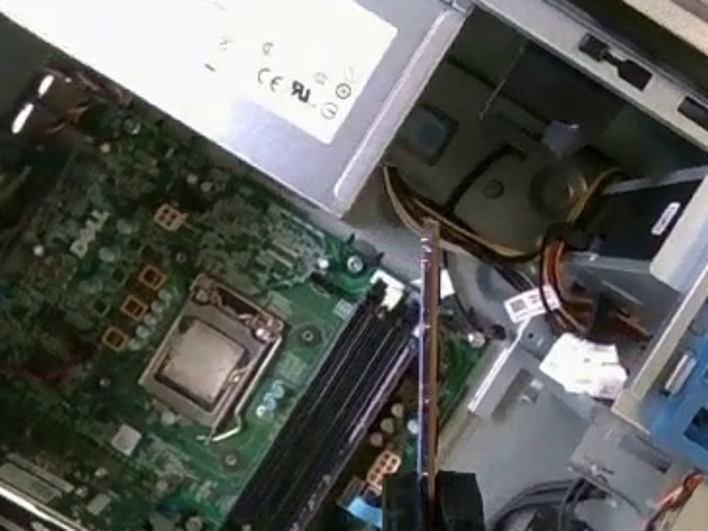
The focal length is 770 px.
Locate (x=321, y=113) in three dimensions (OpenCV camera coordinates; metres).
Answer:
(-0.010, -0.048, 0.243)

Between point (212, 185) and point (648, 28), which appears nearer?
point (648, 28)

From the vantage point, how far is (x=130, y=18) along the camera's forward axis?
0.242 meters

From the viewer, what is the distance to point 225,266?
0.389 meters

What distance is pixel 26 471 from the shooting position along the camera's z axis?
13.30 inches

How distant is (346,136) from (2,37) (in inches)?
5.36

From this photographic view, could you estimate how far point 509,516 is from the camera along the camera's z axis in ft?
1.324

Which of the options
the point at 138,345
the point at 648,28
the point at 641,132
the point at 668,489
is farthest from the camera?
the point at 138,345

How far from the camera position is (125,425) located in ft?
1.290

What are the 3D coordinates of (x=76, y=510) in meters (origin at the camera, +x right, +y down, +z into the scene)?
(-0.120, 0.106, 0.331)

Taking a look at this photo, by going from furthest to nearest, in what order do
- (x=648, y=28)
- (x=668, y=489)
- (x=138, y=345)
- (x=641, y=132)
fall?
(x=138, y=345)
(x=668, y=489)
(x=641, y=132)
(x=648, y=28)

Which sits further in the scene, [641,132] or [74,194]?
[74,194]

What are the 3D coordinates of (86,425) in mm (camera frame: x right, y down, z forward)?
(-137, 82, 394)

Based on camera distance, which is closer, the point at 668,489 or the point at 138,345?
the point at 668,489

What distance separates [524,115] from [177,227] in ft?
0.668

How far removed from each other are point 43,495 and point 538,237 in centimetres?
26.4

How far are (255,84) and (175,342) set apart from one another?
0.181 metres

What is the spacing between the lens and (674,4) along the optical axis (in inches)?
15.76

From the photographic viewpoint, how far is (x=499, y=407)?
1.332ft

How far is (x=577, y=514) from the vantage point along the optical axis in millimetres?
408

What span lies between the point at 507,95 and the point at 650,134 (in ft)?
0.247

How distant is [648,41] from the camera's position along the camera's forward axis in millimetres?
227

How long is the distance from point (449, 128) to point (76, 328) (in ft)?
0.706
